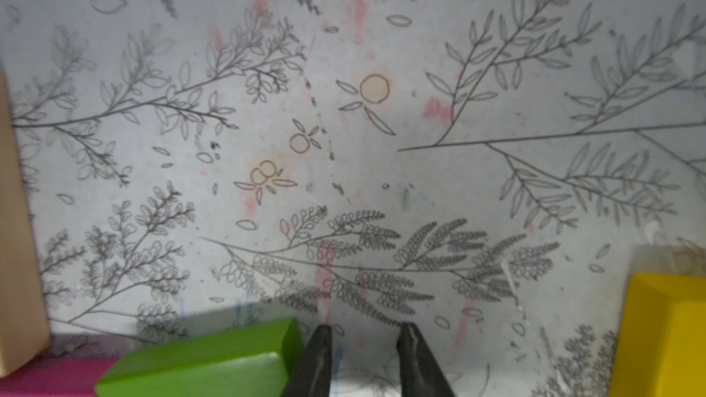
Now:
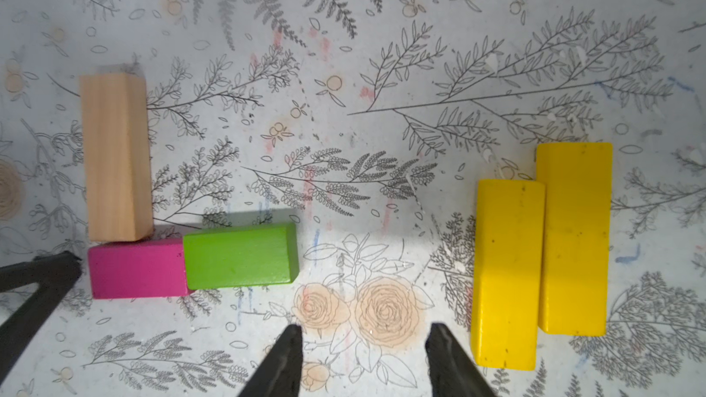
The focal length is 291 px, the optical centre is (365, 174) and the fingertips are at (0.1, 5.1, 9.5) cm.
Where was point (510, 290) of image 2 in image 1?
out of view
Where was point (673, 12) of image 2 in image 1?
out of view
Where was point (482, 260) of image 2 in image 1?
out of view
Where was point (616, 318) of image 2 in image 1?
out of view
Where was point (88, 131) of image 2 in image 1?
out of view
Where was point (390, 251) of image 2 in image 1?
[464, 383]
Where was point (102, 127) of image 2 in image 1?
out of view
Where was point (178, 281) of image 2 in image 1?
out of view
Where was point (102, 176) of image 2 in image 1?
out of view
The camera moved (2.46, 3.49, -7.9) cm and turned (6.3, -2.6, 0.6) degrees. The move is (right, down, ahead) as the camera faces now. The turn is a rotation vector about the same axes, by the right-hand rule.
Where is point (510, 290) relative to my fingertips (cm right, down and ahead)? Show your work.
In image 1: out of view, so can't triangulate
Depth ≈ 14.9 cm
Right of the camera ≈ 7.4 cm
Down from the camera ≈ 5.6 cm
From the fingertips = (right, down, depth) - fingertips = (7.4, 5.6, 14.9) - (0.1, 5.1, 9.5) = (7.3, 0.5, 5.4) cm
If I closed now, would that point be between the fingertips? no
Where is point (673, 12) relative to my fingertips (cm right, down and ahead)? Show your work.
In image 1: out of view, so can't triangulate
Depth ≈ 15.1 cm
Right of the camera ≈ 16.1 cm
Down from the camera ≈ -7.9 cm
From the fingertips = (right, down, depth) - fingertips = (16.1, -7.9, 15.1) - (0.1, 5.1, 9.5) = (16.0, -13.0, 5.6) cm
If I closed now, would that point be between the fingertips? no
